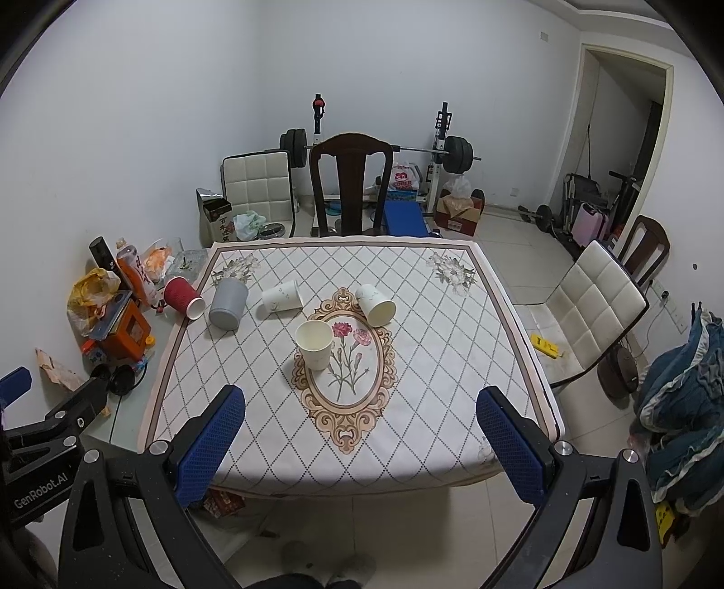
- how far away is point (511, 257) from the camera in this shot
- Maybe 210.7cm.
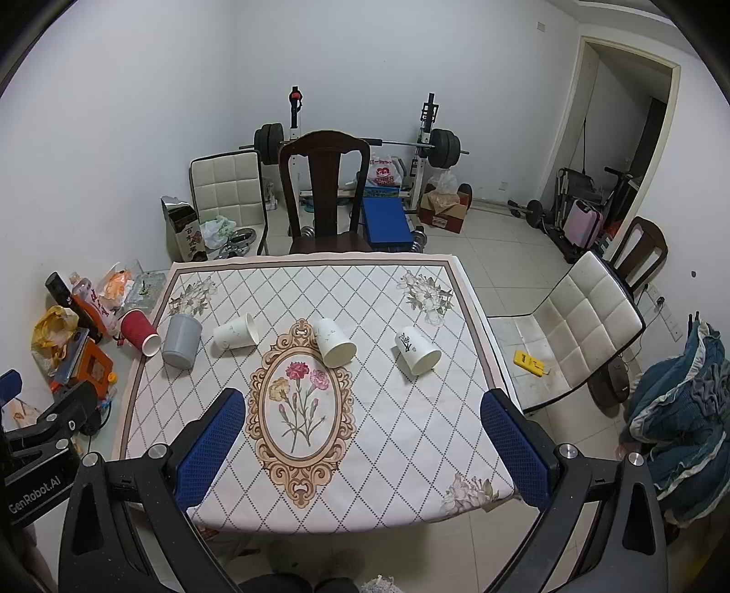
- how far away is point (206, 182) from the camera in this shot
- Maybe 120.6cm.
